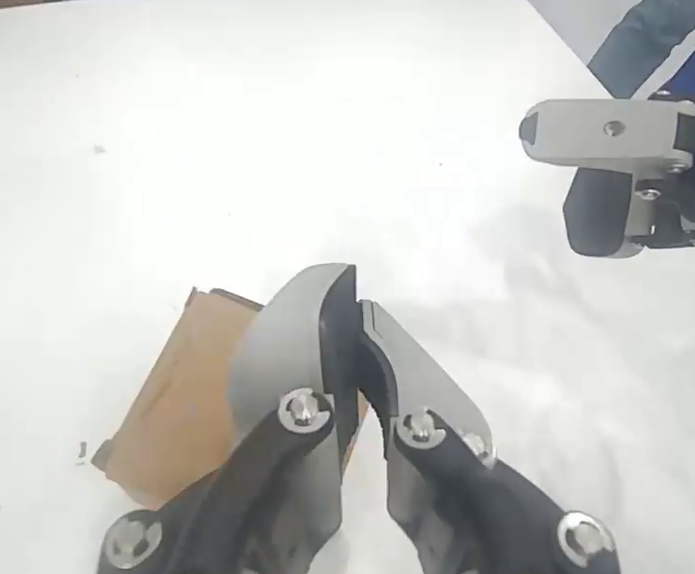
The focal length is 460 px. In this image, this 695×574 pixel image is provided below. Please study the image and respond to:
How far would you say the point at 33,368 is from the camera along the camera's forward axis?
9.94 inches

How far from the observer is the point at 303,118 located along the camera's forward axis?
381mm

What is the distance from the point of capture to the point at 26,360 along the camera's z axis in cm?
25.4

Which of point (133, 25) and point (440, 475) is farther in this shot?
point (133, 25)

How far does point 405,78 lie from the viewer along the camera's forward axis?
42.6 centimetres

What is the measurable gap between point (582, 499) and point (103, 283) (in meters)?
0.316

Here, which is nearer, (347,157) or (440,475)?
(440,475)

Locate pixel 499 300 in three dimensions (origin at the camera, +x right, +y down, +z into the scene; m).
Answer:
(0.107, 0.009, 0.322)

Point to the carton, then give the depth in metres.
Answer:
[180,398], 0.179 metres

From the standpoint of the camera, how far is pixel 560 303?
1.074ft

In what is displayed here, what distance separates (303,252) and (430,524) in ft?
0.819

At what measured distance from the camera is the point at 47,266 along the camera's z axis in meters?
0.284

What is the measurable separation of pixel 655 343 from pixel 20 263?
0.430 m

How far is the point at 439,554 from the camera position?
80 millimetres

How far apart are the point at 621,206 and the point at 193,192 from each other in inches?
10.59

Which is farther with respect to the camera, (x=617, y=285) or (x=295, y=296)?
(x=617, y=285)

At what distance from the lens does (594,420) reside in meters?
0.284

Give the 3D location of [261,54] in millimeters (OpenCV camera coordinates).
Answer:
(-75, -202, 410)
